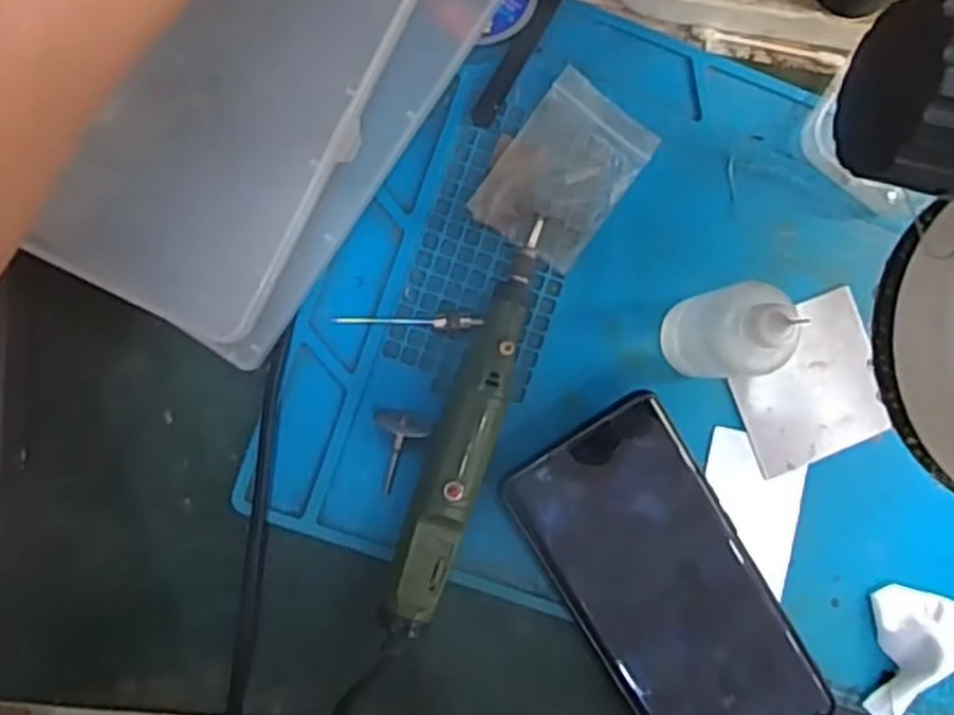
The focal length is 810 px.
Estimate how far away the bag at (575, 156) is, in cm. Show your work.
Edge pixels: (613, 102), (510, 243)
Physical span parallel to the image plane ≈ 7.3 cm
Span in the image = √((613 - 510)² + (243 - 102)²) = 175 px
Distance = focal length × physical span / span in the image = 810 × 7.3 / 175 = 33.8 cm
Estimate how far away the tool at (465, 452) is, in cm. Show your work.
Edge pixels: (540, 218), (396, 632)
Physical span parallel to the image plane ≈ 17.8 cm
Span in the image = √((540 - 396)² + (632 - 218)²) = 438 px
Distance = focal length × physical span / span in the image = 810 × 17.8 / 438 = 32.9 cm
